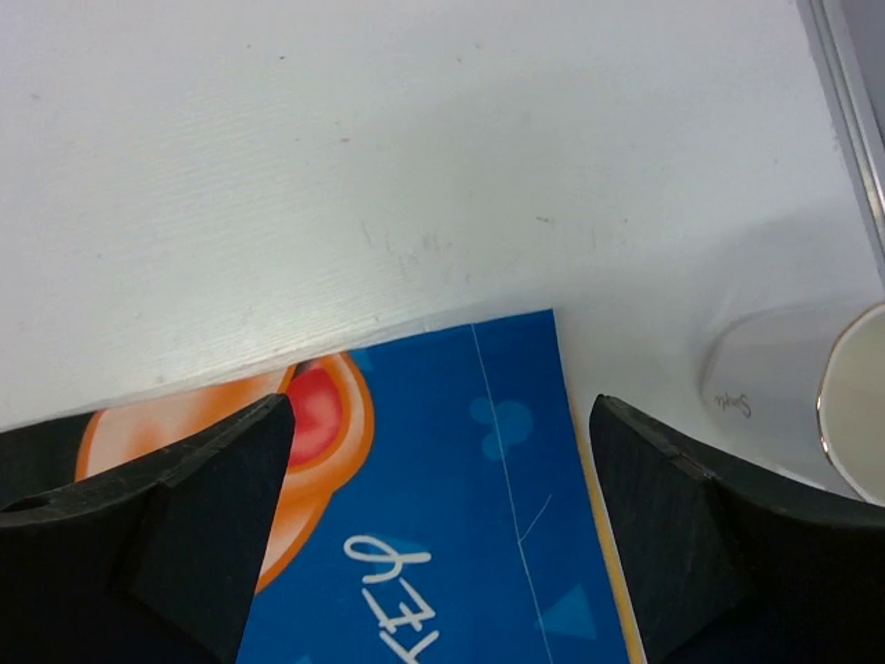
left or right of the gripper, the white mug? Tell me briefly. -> Right, as far as I can tell.
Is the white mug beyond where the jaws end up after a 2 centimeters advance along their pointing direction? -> Yes
